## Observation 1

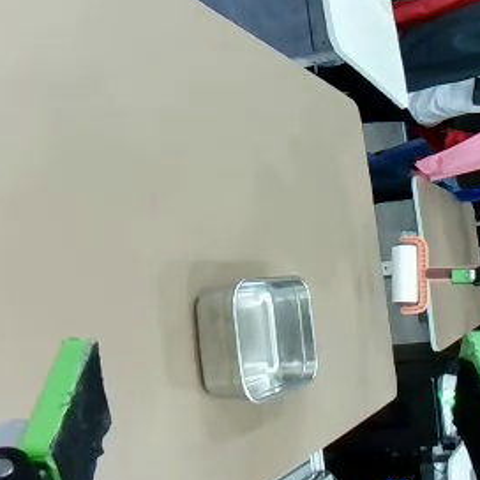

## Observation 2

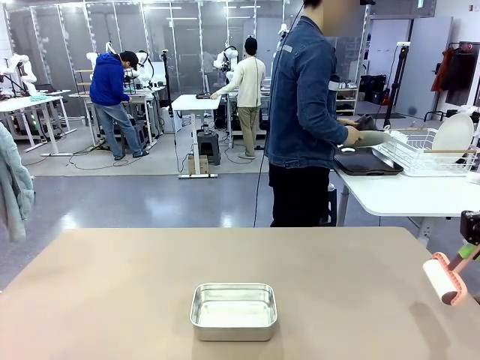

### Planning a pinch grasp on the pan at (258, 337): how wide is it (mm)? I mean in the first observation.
129

